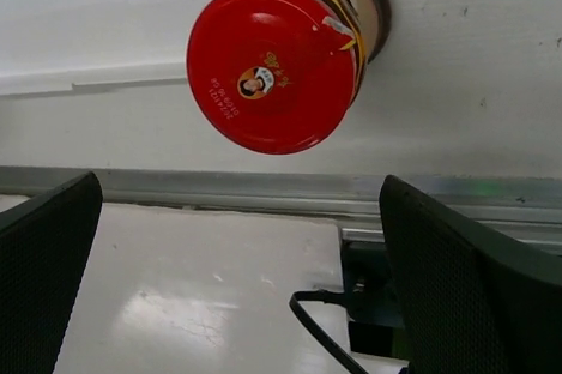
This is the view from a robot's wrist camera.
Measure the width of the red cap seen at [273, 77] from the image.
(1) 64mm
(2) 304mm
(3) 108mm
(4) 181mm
(1) 64mm

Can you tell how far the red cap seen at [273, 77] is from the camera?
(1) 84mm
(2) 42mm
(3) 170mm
(3) 170mm

